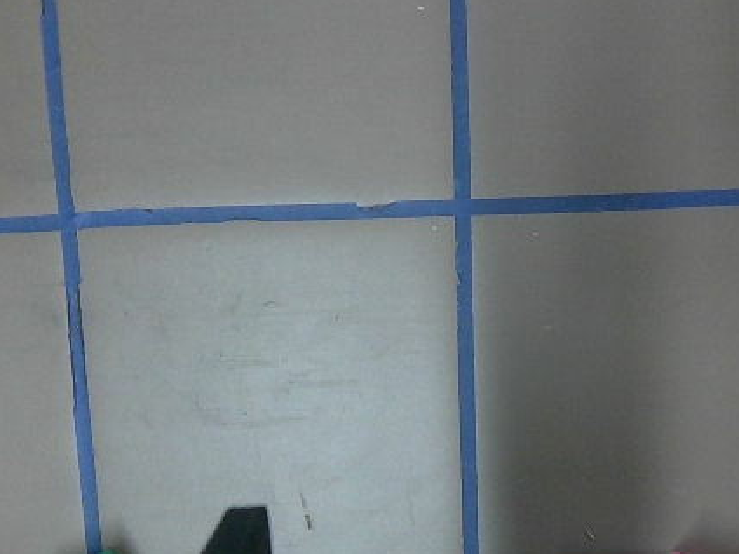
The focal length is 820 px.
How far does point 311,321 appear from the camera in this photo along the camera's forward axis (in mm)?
498

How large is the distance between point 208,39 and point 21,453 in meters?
0.28

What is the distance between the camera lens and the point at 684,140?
1.522ft

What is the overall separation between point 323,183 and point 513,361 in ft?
0.51

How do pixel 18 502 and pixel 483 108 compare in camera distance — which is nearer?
pixel 483 108

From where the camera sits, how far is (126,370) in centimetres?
51.4

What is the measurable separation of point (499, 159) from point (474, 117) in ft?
0.09

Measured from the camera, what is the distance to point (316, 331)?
498 millimetres

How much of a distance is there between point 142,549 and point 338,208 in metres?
0.25

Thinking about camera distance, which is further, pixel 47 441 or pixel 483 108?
pixel 47 441

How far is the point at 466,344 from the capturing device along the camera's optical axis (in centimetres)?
48.8

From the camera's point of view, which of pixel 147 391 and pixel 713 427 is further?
pixel 147 391

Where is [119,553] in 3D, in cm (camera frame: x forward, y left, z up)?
(52.4, 15.7, -17.5)

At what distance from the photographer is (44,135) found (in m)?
0.51

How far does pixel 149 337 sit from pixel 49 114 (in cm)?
14.3

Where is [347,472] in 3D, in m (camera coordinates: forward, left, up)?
(0.503, 0.013, -0.121)

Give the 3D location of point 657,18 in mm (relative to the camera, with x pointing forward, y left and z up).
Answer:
(461, -165, 149)

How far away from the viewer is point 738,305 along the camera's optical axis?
46.7cm

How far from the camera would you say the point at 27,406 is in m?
0.52

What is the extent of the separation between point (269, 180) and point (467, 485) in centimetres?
22.0

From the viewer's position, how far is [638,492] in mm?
482
